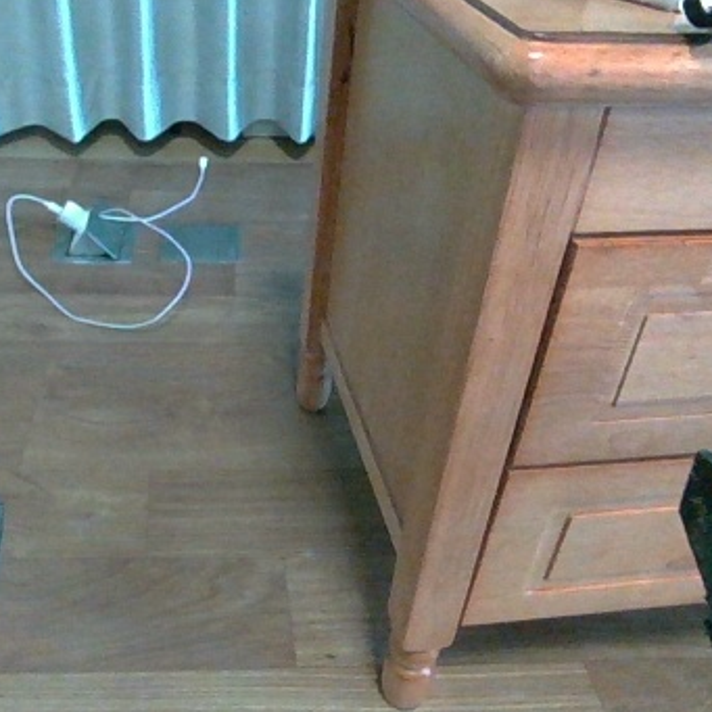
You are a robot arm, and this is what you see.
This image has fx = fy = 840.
Give the lateral move that would center the gripper on the drawer at (x=704, y=341).
Answer: Relative to the jaws, the side-to-side position of the drawer at (x=704, y=341) is 238 mm to the right.
how much further does the gripper need to advance to be level with the drawer at (x=704, y=341)
Answer: Measured along the approach axis, the fingertips are short of the drawer at (x=704, y=341) by 306 mm.
